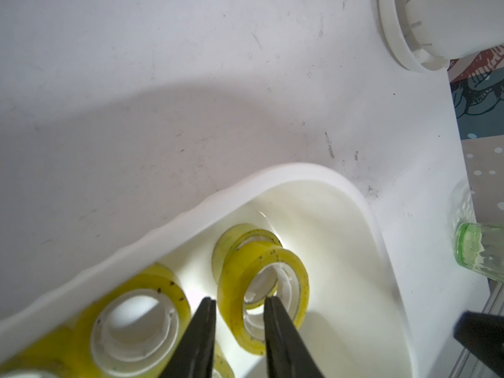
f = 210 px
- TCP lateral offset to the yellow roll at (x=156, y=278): Left by 0.040 metres.
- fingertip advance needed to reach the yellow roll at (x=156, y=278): 0.007 metres.
